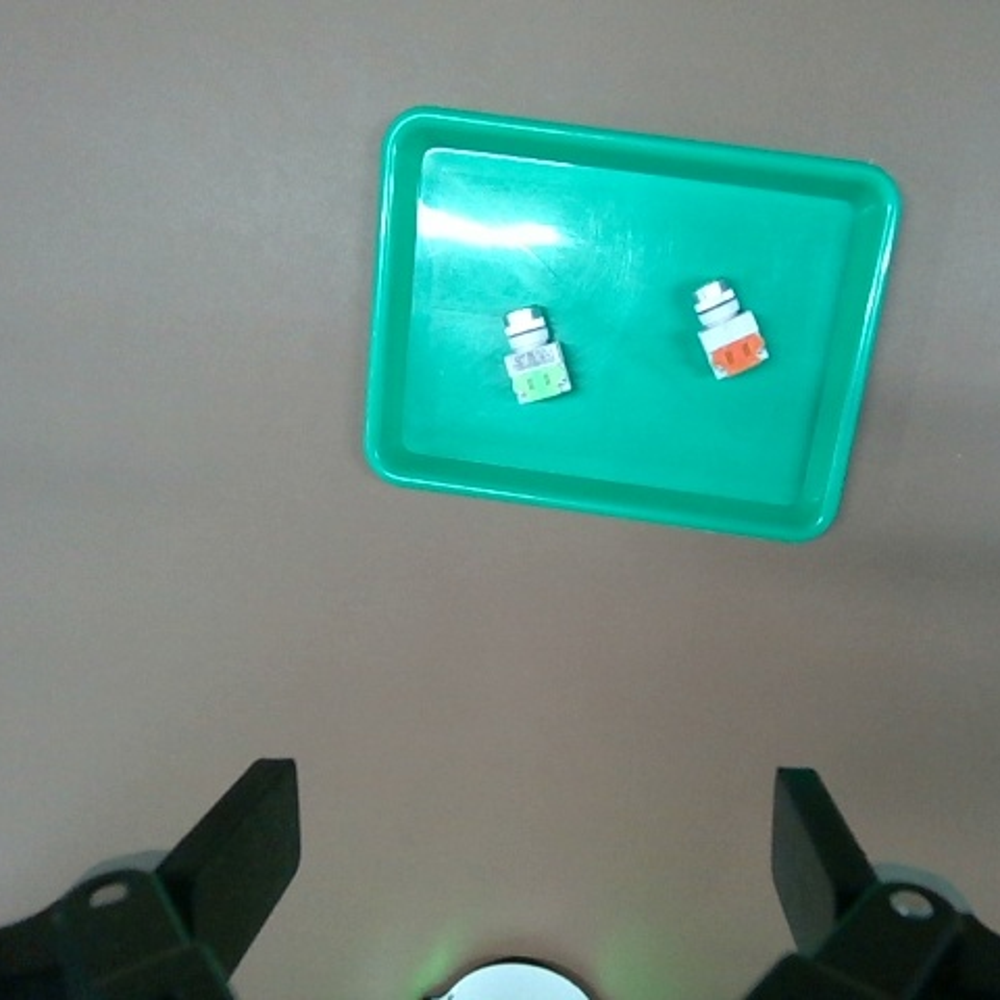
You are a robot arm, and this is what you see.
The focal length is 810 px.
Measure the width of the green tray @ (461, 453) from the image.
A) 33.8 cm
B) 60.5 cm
A
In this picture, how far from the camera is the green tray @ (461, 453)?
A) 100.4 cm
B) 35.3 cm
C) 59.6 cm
C
